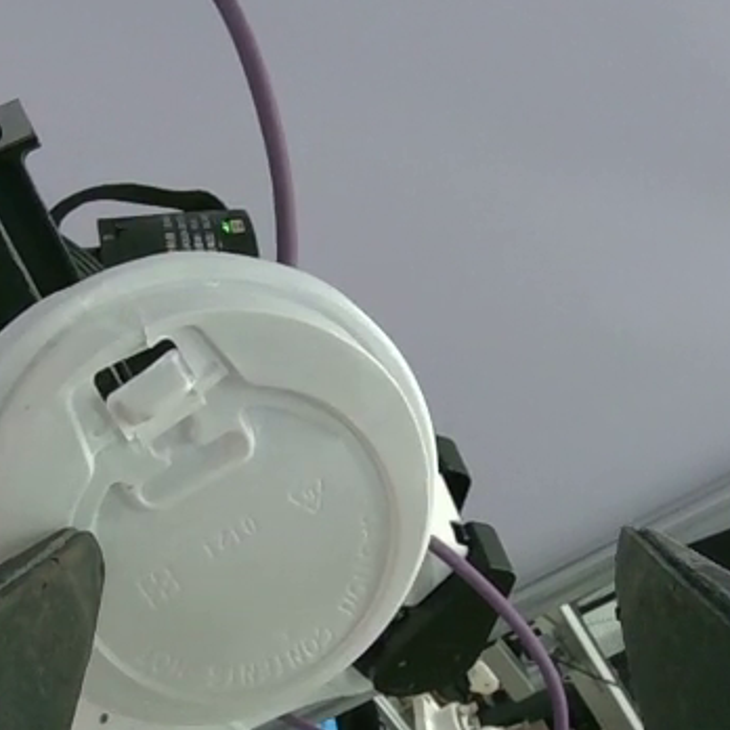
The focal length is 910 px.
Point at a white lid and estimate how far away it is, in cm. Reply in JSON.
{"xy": [242, 475], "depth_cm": 14.3}
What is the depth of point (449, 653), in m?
0.490
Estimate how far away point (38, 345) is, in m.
0.135
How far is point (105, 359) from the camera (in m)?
0.134
